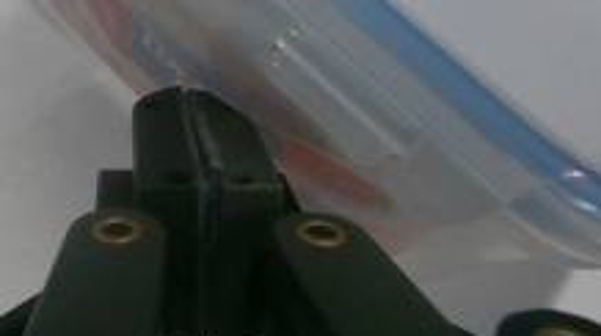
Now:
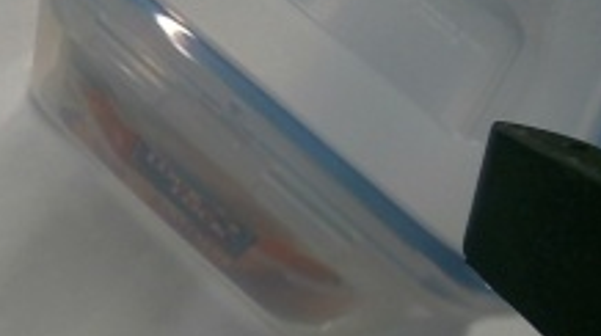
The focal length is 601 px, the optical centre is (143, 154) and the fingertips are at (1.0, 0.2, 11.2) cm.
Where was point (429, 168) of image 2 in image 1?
[542, 37]
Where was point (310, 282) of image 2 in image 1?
[350, 207]
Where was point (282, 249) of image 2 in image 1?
[311, 158]
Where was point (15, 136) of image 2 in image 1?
out of view
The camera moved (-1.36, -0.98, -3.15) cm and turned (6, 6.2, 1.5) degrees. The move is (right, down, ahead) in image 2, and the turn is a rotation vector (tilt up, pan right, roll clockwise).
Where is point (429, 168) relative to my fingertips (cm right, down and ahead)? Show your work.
Match in image 1: (542, 37)
Lens distortion: small
With the camera's turn undone = (542, 37) rotated by (-6, -6.2, -1.5) degrees = (447, 98)
Parallax in y = 98 - 168 = -70 px
Pixels from centre = 98 - 154 = -56 px
Depth = (focal length · move down - pixels from centre · move ahead) / parallax = (601 · (-0.98) - (-56) · (-3.15)) / (-70) = (-588.98 - 176.4) / (-70) = -765.38 / (-70) = 10.9 cm
Right of the camera = (x - centre x) · depth / focal length = (429 - 143) · 10.9 / 601 = 5.2 cm
Down from the camera = (y - centre y) · depth / focal length = (168 - 154) · 10.9 / 601 = 0.3 cm
Offset = (right, down, depth) - fingertips = (5.2, 0.3, 10.9) - (1.0, 0.2, 11.2) = (4.2, 0.1, -0.3) cm
Would closing now pinch that exact spot? maybe
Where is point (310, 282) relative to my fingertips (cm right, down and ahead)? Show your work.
Match in image 1: (350, 207)
Lens distortion: small
With the camera's turn undone = (350, 207) rotated by (-6, -6.2, -1.5) degrees = (284, 264)
Parallax in x = 284 - 310 = -26 px
Pixels from centre = 284 - 143 = 141 px
Depth = (focal length · move right - pixels from centre · move ahead) / parallax = (601 · (-1.36) - 141 · (-3.15)) / (-26) = (-817.36 - (-444.15)) / (-26) = -373.21 / (-26) = 14.4 cm
Right of the camera = (x - centre x) · depth / focal length = (310 - 143) · 14.4 / 601 = 4.0 cm
Down from the camera = (y - centre y) · depth / focal length = (282 - 154) · 14.4 / 601 = 3.1 cm
Offset = (right, down, depth) - fingertips = (4.0, 3.1, 14.4) - (1.0, 0.2, 11.2) = (3.0, 2.9, 3.2) cm
Would closing now pinch that exact spot? no
